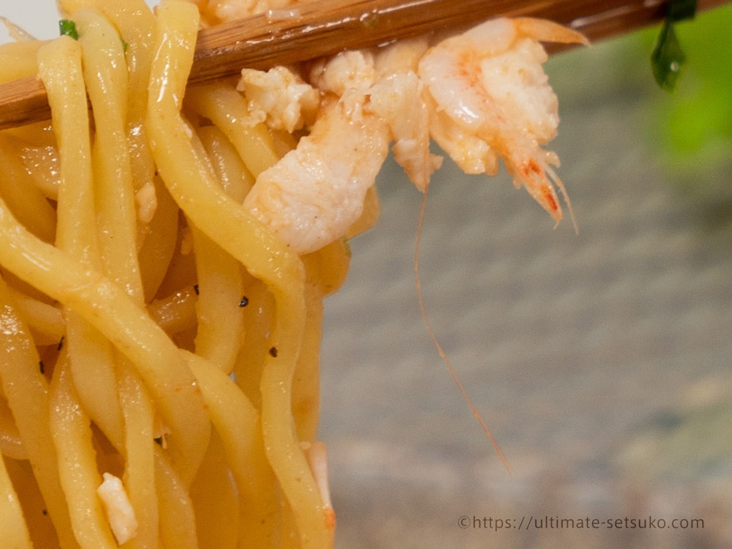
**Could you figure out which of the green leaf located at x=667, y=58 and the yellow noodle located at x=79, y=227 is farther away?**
the green leaf

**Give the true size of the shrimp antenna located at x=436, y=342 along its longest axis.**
3.5 cm

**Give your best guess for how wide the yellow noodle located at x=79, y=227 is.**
0.4 cm

